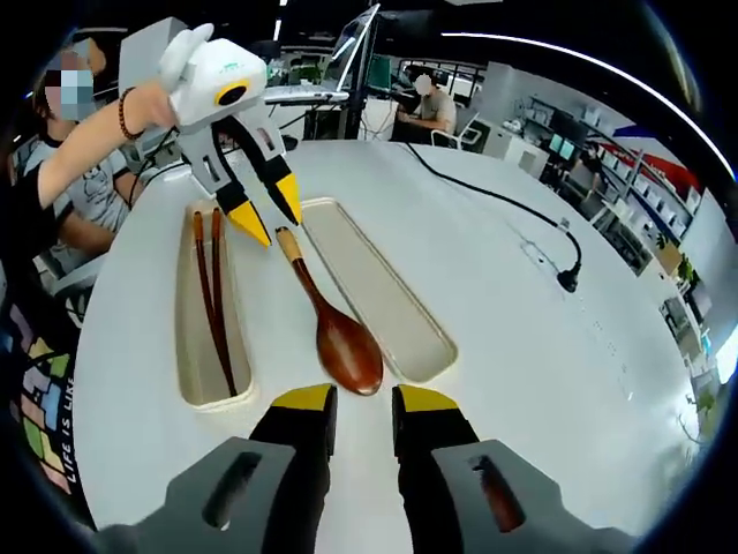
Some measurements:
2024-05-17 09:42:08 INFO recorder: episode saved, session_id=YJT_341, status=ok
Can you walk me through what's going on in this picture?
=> A white table in an open office holds two narrow beige trays, one with a pair of chopsticks in it, and a wooden spoon lying between them. A person's hand holds a white gripper with yellow-tipped jaws near the spoon's handle, while another gripper with yellow tips points in from the bottom edge. Other people, desks, screens and shelves are in the background.
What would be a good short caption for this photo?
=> Grippers over a spoon and chopsticks on a white table
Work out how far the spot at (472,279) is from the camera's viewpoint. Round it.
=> 24 cm
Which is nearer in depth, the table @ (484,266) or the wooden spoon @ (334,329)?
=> The wooden spoon
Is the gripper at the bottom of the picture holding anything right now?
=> No, its jaws are empty.
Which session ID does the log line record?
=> YJT_341
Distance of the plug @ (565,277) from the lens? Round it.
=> 26 cm
